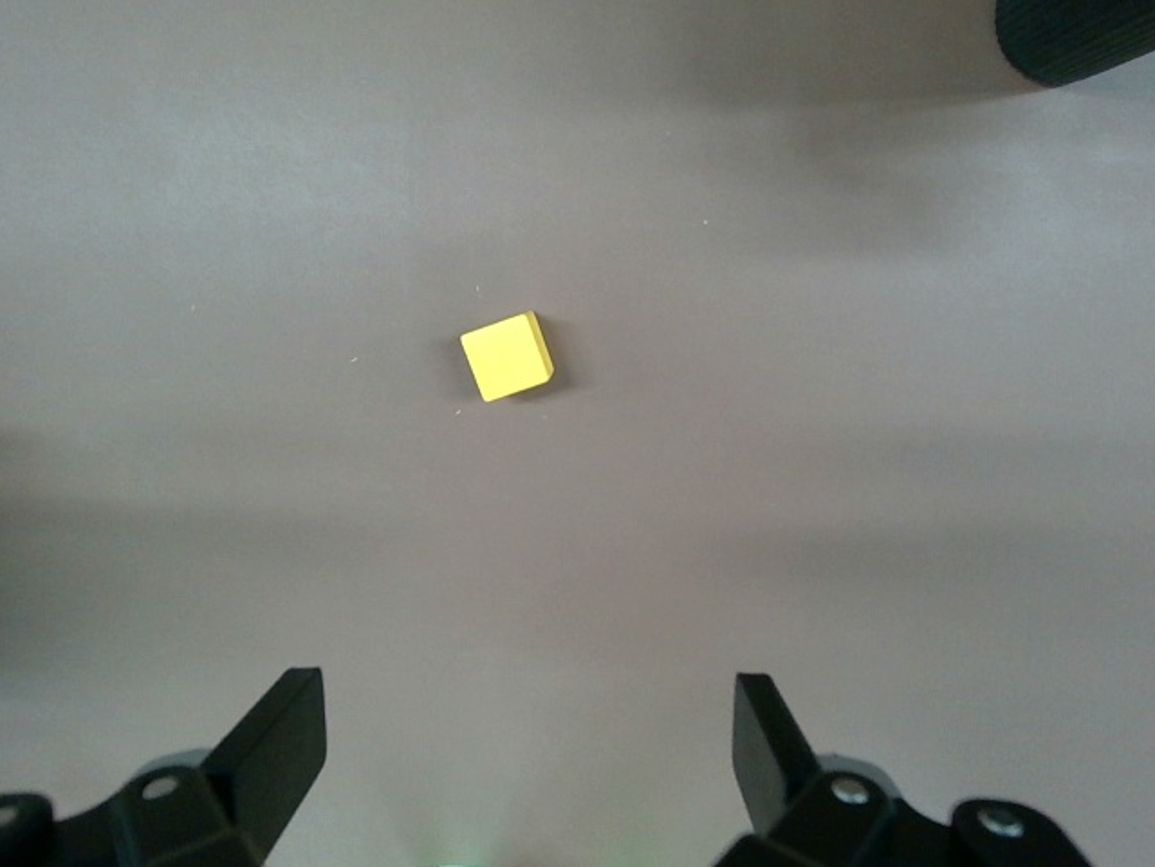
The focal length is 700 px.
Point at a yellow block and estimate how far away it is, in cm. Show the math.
Location: (508, 353)
Edges: (473, 369), (544, 344)
Size in pixels = sqrt((544 - 473)**2 + (369 - 344)**2) = 75 px
True size ~ 5.2 cm
Depth = focal length * true size / size in pixels = 700 * 5.2 / 75 = 48.5 cm
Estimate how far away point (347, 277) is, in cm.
51.9
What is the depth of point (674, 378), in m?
0.523
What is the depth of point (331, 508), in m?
0.563
